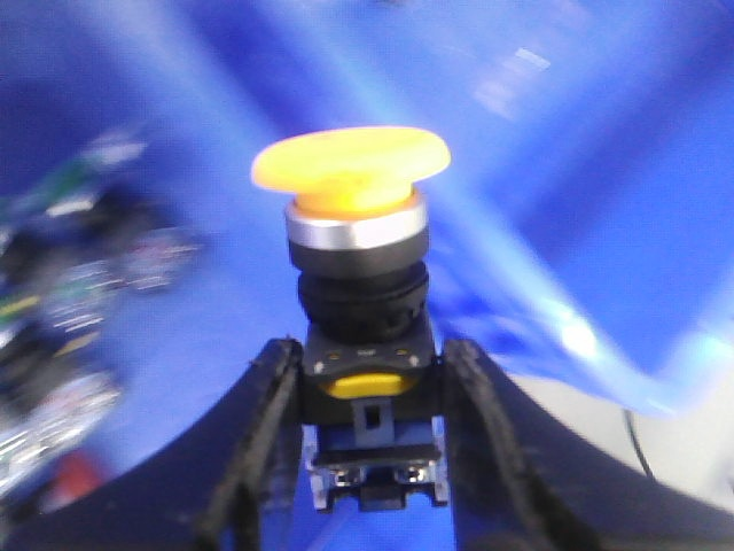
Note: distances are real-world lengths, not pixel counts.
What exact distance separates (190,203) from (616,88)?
35.8 centimetres

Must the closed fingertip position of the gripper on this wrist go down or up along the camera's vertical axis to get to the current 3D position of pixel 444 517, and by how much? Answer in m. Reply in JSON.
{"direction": "down", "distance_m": 0.107}

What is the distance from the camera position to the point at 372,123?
206 millimetres

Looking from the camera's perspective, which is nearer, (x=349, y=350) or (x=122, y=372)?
(x=349, y=350)

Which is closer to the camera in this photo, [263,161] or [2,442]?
[263,161]

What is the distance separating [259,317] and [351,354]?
0.784ft

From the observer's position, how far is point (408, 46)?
1.335ft

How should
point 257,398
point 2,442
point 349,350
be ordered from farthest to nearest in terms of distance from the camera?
point 2,442
point 349,350
point 257,398

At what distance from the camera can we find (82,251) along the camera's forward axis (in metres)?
0.276

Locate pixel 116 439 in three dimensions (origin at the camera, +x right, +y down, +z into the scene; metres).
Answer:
(-0.132, 0.098, 0.300)

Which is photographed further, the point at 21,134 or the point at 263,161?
the point at 21,134

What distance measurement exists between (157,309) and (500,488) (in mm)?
279

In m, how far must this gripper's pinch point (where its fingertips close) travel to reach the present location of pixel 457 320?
0.186

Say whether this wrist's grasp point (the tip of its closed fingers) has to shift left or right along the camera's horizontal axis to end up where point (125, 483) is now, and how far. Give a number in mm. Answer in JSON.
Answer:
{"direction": "left", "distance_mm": 27}

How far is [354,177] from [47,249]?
0.226 meters

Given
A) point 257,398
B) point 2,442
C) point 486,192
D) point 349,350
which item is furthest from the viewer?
point 486,192

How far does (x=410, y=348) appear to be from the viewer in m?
0.110

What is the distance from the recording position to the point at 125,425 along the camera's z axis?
11.91 inches

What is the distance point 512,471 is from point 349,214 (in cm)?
5.3

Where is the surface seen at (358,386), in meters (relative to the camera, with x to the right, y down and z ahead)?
(-0.002, 0.025, 0.106)

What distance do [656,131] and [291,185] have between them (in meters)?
0.458

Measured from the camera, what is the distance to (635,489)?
0.063 m

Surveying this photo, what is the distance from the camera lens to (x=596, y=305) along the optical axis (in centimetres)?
32.9

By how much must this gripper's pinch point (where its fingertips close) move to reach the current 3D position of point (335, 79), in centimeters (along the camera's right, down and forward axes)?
(-1.1, -9.5, 8.8)

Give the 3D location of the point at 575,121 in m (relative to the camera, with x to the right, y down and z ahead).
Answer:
(0.164, -0.104, 0.451)

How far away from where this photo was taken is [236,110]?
19.0 centimetres

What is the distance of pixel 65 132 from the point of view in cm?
29.0
